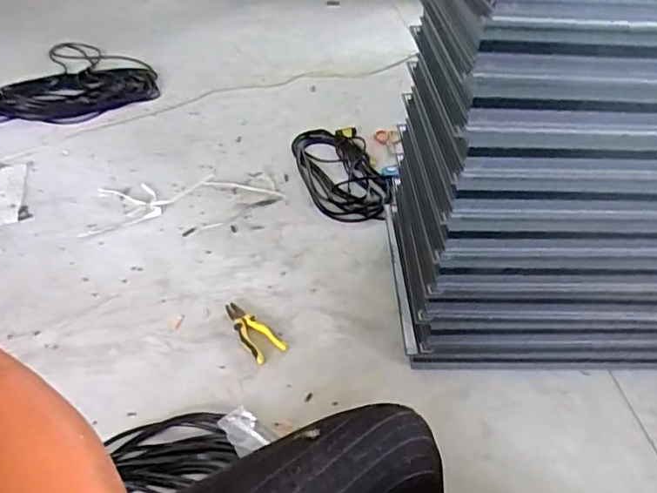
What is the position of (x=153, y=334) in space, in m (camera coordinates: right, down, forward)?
(-0.375, 0.188, 1.210)

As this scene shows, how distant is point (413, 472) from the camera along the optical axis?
445 millimetres

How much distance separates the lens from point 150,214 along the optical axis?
4.929 ft

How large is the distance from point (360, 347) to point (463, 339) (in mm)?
234

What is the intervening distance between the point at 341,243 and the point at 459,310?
48.1 centimetres

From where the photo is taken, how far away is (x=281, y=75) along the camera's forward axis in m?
2.093

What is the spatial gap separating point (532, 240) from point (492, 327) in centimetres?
21.2

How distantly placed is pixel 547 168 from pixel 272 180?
942 millimetres

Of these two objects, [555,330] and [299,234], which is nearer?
[555,330]

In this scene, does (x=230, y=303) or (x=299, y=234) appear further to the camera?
(x=299, y=234)

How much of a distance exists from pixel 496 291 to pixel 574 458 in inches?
12.98

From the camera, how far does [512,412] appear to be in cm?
106.4

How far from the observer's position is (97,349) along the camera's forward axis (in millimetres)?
1159

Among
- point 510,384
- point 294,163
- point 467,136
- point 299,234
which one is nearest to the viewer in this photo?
point 467,136

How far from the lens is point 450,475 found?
1046 mm

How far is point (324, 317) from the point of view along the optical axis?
1.258m

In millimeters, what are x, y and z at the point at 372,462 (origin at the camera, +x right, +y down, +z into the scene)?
(35, 171, 436)

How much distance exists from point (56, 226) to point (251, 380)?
0.719 metres

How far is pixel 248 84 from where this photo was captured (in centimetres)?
205.1

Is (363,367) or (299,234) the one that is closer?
(363,367)

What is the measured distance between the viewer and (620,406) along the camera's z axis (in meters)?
1.057

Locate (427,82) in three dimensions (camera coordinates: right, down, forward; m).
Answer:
(0.208, -0.343, 1.149)

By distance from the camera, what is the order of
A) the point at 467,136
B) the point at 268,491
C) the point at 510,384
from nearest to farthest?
the point at 268,491, the point at 467,136, the point at 510,384
